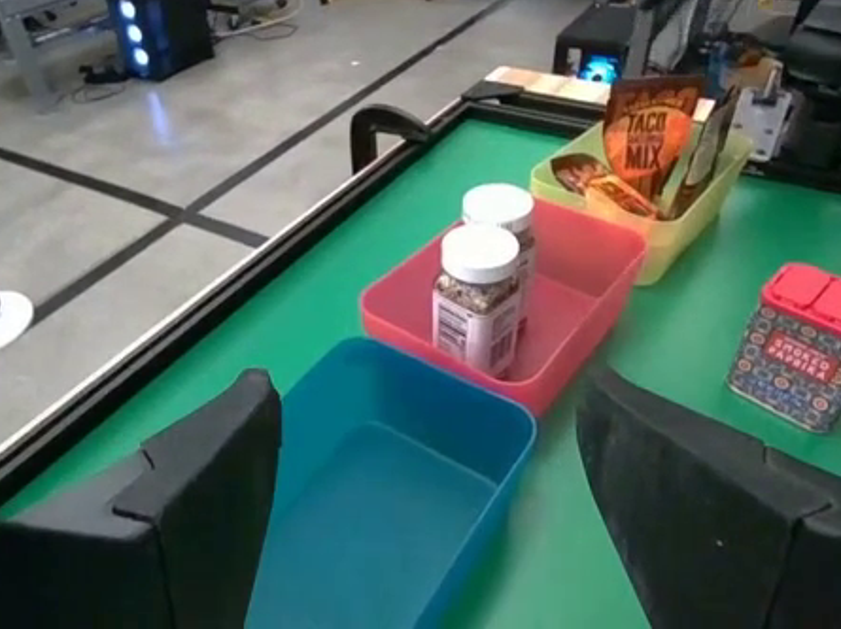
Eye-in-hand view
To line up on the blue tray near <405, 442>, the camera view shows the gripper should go down.
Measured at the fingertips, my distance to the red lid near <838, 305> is 387 mm.
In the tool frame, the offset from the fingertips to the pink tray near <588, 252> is 169 mm right, 83 mm down and 394 mm forward.
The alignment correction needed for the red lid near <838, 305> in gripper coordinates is 279 mm right and 78 mm down.
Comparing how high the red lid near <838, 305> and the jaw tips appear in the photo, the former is higher.
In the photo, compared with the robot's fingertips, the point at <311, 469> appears lower.
